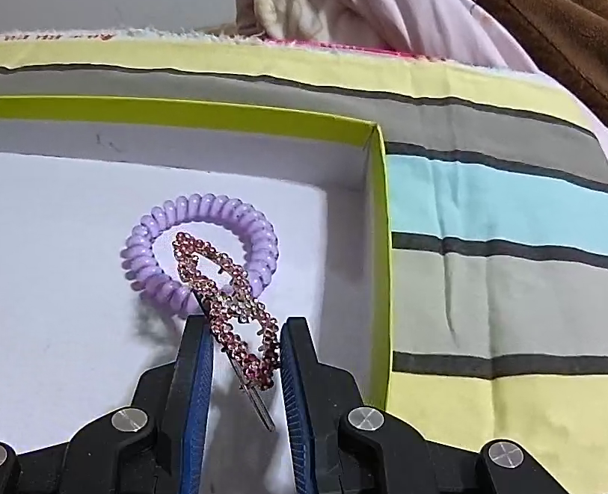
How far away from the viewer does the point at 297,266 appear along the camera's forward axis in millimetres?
164

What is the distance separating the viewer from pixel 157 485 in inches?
2.53

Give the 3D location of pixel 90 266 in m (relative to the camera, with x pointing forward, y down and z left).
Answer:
(0.156, 0.008, 0.078)

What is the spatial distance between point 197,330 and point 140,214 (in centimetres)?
8.1

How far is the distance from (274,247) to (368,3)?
35.4 cm

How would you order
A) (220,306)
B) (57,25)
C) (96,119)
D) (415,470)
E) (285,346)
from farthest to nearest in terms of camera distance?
(57,25)
(96,119)
(220,306)
(285,346)
(415,470)

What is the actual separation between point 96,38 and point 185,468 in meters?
0.294

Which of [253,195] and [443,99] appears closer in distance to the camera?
[253,195]

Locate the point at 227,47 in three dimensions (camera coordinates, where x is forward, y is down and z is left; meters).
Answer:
(0.259, -0.122, 0.044)

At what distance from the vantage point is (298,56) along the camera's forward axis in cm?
25.9

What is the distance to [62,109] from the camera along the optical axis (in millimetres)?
176

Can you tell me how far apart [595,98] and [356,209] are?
33.6 centimetres

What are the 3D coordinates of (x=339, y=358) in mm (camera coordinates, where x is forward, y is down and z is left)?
(142, 35, -12)

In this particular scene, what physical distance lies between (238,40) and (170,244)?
0.530ft

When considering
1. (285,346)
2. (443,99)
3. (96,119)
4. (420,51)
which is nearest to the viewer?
(285,346)

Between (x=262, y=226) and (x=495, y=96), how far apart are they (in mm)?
172

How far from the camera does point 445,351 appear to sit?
0.482ft

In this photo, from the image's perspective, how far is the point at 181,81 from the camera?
0.237 metres

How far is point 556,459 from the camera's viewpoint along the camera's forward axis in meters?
0.120

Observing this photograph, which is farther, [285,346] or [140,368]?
[140,368]

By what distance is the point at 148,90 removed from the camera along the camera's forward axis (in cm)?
23.2

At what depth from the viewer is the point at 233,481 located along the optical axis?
0.378 feet

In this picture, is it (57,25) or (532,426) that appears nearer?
(532,426)
